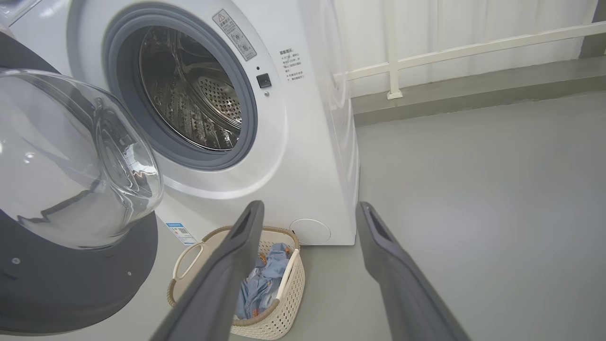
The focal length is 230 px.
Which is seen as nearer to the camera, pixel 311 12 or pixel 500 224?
pixel 311 12

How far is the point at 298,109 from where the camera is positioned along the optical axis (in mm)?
388

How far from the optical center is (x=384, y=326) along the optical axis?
42.9 centimetres

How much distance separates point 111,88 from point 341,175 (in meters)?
0.497

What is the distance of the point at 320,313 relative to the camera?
485 mm

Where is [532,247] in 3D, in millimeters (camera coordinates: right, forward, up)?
(488, 465, -164)

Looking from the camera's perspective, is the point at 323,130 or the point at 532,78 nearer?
the point at 323,130

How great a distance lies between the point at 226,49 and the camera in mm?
372

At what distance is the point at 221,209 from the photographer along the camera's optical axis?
595 millimetres

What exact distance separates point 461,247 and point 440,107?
2.381 ft

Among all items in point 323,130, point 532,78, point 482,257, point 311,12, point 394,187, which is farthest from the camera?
point 532,78

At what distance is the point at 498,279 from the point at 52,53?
97.5 centimetres

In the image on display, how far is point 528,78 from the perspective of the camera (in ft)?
2.989

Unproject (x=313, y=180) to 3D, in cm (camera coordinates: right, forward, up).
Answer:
(2.6, 47.3, -2.3)

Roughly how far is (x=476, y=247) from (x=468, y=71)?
0.914m

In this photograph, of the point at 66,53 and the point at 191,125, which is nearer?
the point at 66,53

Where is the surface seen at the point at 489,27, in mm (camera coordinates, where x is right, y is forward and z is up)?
(749, 880, 564)

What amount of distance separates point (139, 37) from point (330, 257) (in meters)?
0.625

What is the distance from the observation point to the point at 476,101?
96.3 cm

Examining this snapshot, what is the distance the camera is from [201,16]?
0.348 meters

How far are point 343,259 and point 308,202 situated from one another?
18.4 centimetres

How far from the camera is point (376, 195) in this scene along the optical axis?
2.372 ft

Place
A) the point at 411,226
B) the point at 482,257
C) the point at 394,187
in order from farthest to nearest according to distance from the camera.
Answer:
the point at 394,187
the point at 411,226
the point at 482,257
